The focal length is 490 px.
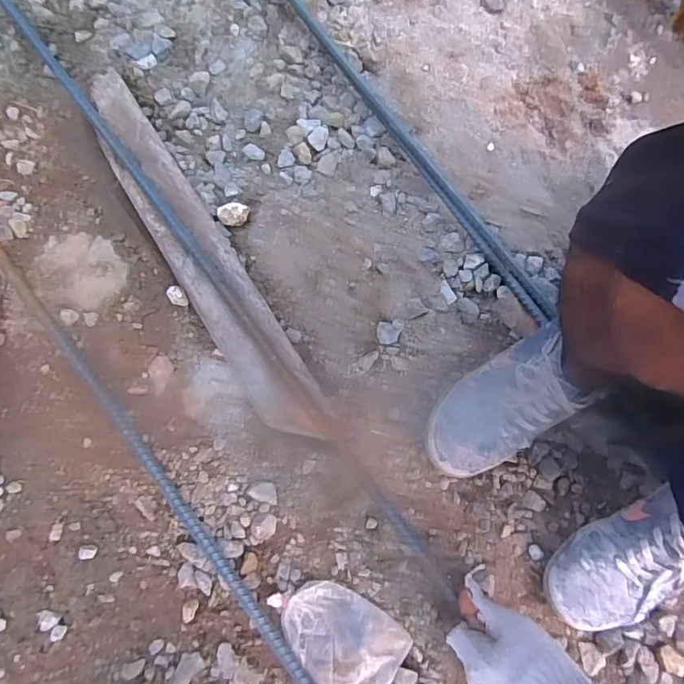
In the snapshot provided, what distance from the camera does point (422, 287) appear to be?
0.645 m

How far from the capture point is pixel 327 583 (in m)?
0.552

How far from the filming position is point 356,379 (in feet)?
2.004

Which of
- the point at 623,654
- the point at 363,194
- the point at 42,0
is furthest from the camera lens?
the point at 42,0

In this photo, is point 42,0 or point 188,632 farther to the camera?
point 42,0

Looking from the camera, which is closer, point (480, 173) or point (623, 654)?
point (623, 654)

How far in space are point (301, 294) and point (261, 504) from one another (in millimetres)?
263

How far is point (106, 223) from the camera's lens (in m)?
0.661

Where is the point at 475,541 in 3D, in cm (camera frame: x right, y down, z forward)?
(15.6, 23.2, 56.6)

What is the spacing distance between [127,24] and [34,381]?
0.552 meters

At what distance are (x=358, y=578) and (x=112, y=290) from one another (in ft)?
1.534

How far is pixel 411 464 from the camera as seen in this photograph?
591 millimetres

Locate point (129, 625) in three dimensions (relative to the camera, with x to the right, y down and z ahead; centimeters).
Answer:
(-23.0, 30.7, 53.6)

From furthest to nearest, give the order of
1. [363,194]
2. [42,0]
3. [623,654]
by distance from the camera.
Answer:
1. [42,0]
2. [363,194]
3. [623,654]

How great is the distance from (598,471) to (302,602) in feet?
1.258

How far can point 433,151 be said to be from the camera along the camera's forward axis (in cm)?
70.4

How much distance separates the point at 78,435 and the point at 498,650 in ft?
1.690

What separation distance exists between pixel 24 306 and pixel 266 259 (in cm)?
31.2

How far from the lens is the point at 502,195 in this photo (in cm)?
68.1

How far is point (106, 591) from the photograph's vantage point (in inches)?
21.36

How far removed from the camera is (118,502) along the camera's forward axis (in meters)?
0.570

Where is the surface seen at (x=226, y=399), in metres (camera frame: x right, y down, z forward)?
(-0.143, 0.071, 0.608)

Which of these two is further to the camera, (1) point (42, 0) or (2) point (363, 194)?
(1) point (42, 0)
